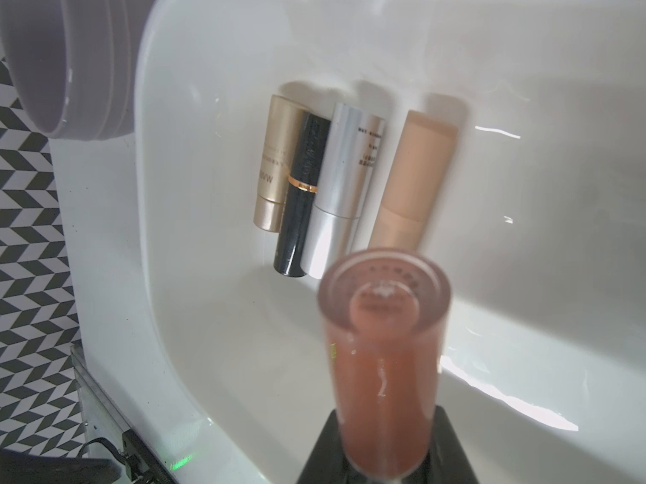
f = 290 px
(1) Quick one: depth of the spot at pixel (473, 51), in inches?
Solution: 4.0 inches
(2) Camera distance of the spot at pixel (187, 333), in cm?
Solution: 16.6 centimeters
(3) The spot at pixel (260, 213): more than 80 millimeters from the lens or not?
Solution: yes
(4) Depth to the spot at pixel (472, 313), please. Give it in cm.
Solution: 11.8 centimeters
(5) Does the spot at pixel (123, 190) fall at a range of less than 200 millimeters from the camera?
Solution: no
